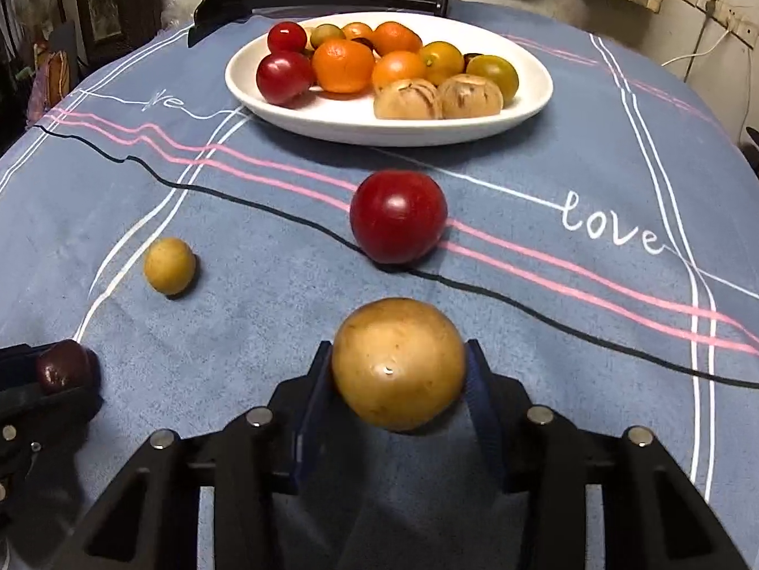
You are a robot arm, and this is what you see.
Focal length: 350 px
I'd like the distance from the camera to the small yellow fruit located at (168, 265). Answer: 12.6 centimeters
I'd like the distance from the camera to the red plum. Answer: 13.4 centimeters
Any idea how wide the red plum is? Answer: 4.1 centimeters
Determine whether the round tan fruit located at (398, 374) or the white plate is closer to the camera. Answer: The round tan fruit
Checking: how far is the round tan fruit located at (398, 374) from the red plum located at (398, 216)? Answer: 6.2 centimeters
